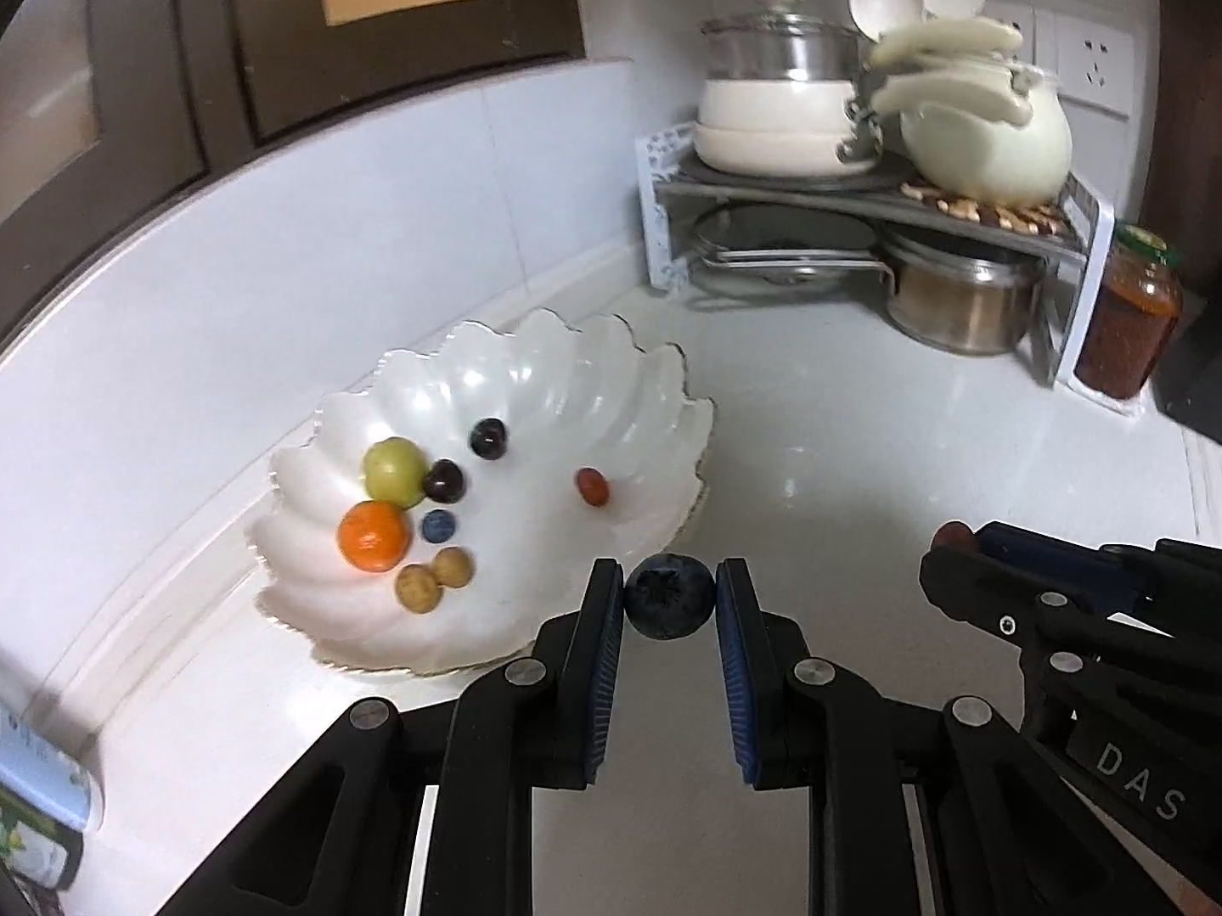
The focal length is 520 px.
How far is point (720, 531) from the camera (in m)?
0.300
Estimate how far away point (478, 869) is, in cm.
4.0
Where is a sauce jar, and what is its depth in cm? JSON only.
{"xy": [1106, 365], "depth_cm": 33.1}
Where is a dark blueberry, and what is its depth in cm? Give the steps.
Location: (672, 591)
Opposite edges: (669, 553), (669, 638)
Size in the image = 638 - 553 = 85 px
Actual size: about 2.0 cm
Depth = focal length * actual size / size in the image = 520 * 2.0 / 85 = 12.2 cm
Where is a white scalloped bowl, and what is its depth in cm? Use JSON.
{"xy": [582, 396], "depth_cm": 36.4}
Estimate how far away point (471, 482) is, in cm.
33.8
